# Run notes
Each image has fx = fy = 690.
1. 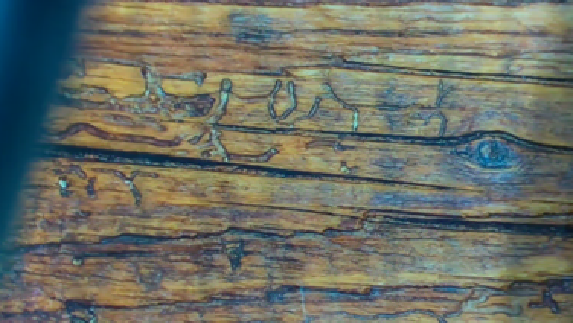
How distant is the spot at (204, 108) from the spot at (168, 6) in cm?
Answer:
About 6.9 cm.
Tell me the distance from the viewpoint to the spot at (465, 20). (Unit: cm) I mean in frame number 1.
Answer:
About 44.4 cm.
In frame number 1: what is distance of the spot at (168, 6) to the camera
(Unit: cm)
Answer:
About 45.3 cm.
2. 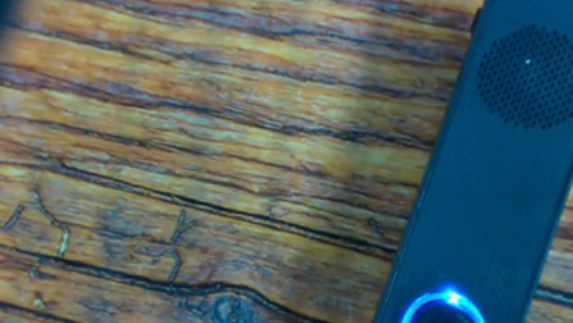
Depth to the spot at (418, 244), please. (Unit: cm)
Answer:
About 28.8 cm.
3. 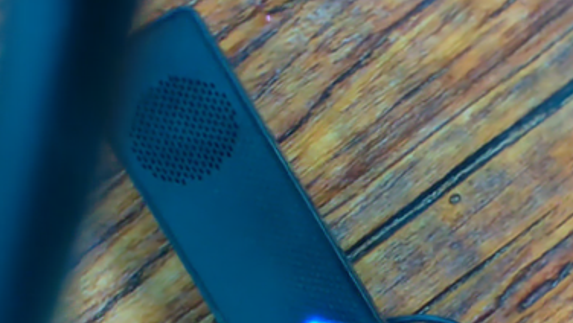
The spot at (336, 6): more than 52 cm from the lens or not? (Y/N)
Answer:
N.
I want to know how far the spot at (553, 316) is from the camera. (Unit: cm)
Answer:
About 33.8 cm.
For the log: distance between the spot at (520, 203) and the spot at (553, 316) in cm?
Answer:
About 5.9 cm.
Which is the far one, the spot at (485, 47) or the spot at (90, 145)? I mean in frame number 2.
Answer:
The spot at (90, 145).
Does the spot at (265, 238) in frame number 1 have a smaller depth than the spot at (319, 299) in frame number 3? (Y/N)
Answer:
N.
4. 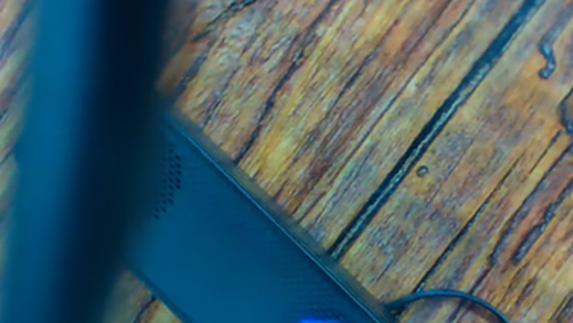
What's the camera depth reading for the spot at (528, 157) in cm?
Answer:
About 33.8 cm.
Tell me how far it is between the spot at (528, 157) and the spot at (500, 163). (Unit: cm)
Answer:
About 1.4 cm.
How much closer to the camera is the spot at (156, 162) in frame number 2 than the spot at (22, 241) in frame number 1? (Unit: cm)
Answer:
10.0 cm.
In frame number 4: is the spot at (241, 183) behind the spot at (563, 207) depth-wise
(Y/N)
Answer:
N.
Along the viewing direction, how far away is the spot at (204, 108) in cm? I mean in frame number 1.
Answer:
About 45.1 cm.
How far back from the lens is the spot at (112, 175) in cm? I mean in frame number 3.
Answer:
About 34.7 cm.
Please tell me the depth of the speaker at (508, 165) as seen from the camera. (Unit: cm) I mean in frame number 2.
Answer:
About 28.4 cm.
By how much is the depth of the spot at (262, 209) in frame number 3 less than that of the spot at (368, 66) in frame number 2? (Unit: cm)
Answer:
6.5 cm.
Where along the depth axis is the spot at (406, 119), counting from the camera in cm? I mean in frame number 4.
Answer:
About 34.5 cm.
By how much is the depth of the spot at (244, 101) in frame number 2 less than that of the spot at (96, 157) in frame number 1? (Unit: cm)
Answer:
10.1 cm.
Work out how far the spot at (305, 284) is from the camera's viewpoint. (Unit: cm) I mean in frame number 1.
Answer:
About 44.6 cm.
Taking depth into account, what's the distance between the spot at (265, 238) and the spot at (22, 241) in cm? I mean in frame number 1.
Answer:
About 15.6 cm.
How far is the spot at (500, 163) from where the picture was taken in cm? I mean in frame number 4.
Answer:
About 33.9 cm.
